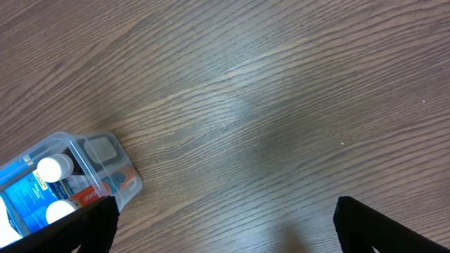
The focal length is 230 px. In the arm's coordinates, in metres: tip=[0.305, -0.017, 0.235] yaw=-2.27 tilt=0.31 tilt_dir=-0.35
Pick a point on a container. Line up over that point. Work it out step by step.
Container: pixel (94, 148)
Where the gripper would land: (241, 126)
Error right in the image ~ -0.195 m
Error up in the image ~ -0.025 m
Image right, in the arm's axes = (cos(yaw), sin(yaw)) = (cos(-2.27), sin(-2.27)) = (-0.644, -0.765)
Image up, in the arm's axes = (-sin(yaw), cos(yaw)) = (0.765, -0.644)
Move = error right * image right + error up * image up = -0.195 * (-0.644, -0.765) + (-0.025) * (0.765, -0.644) = (0.106, 0.165) m
New position = tip + move = (0.305, -0.017) + (0.106, 0.165) = (0.411, 0.148) m
Distance to move = sqrt(0.106**2 + 0.165**2) = 0.196 m
Lined up before moving (within 0.02 m)? 0.196 >= 0.02, so no
